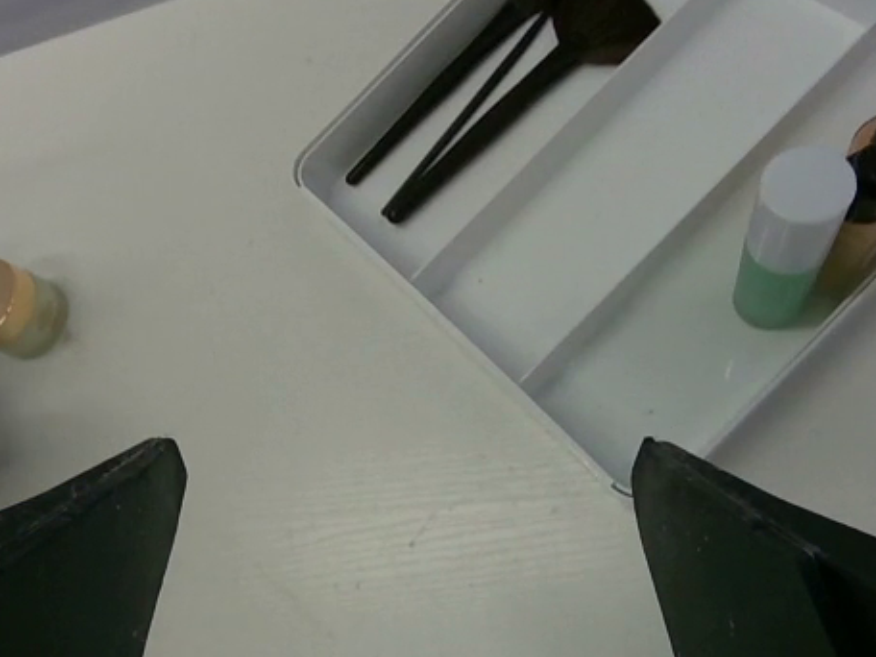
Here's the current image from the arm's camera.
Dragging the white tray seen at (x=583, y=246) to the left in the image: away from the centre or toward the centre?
Toward the centre.
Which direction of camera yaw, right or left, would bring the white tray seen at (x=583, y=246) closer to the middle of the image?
Right.
